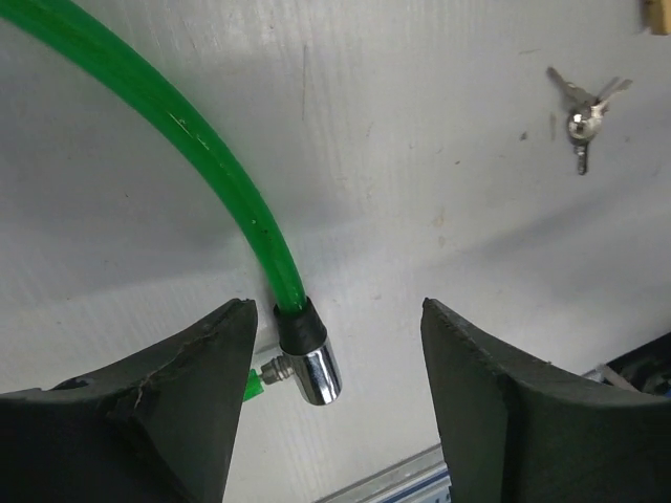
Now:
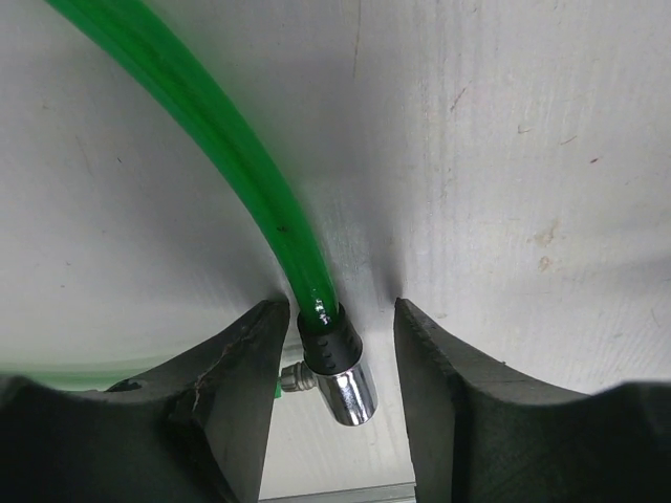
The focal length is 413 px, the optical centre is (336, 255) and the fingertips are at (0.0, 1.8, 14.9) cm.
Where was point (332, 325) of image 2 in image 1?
[303, 310]
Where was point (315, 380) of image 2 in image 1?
[292, 367]
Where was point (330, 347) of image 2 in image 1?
[305, 328]
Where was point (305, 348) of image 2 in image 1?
[282, 336]
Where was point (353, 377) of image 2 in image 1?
[322, 357]
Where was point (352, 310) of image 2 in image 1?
[312, 302]
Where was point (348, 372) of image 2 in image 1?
[318, 351]
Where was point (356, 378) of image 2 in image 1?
[324, 358]
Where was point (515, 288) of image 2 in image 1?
[425, 263]
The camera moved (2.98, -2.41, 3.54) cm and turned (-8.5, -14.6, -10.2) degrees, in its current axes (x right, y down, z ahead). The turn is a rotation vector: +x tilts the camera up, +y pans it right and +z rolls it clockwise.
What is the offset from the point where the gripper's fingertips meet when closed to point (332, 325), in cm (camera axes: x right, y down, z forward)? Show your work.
Same point in image 1: (303, 310)
Lens distortion: small
Without the rotation = (303, 310) rotated by (8.5, 14.6, 10.2) degrees = (405, 251)
Parallax in y = 251 - 325 = -74 px
Pixels from centre = 251 - 255 = -4 px
Depth = (focal length * move down - pixels from centre * move ahead) / parallax = (413 * (-2.41) - (-4) * 3.54) / (-74) = (-995.33 - (-14.16)) / (-74) = -981.17 / (-74) = 13.3 cm
Right of the camera = (x - centre x) * depth / focal length = (332 - 336) * 13.3 / 413 = -0.1 cm
Down from the camera = (y - centre y) * depth / focal length = (325 - 255) * 13.3 / 413 = 2.3 cm
Offset = (right, down, depth) - fingertips = (-0.1, 2.3, 13.3) - (0.0, 1.8, 14.9) = (-0.1, 0.5, -1.6) cm
Between the fingers? yes
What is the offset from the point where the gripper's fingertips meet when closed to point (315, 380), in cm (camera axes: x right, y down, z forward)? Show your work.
Same point in image 1: (292, 367)
Lens distortion: small
Without the rotation = (292, 367) rotated by (8.5, 14.6, 10.2) degrees = (384, 303)
Parallax in y = 303 - 380 = -77 px
Pixels from centre = 303 - 255 = 48 px
Depth = (focal length * move down - pixels from centre * move ahead) / parallax = (413 * (-2.41) - 48 * 3.54) / (-77) = (-995.33 - 169.92) / (-77) = -1165.25 / (-77) = 15.1 cm
Right of the camera = (x - centre x) * depth / focal length = (315 - 336) * 15.1 / 413 = -0.8 cm
Down from the camera = (y - centre y) * depth / focal length = (380 - 255) * 15.1 / 413 = 4.6 cm
Offset = (right, down, depth) - fingertips = (-0.8, 4.6, 15.1) - (0.0, 1.8, 14.9) = (-0.8, 2.8, 0.2) cm
Between the fingers? no
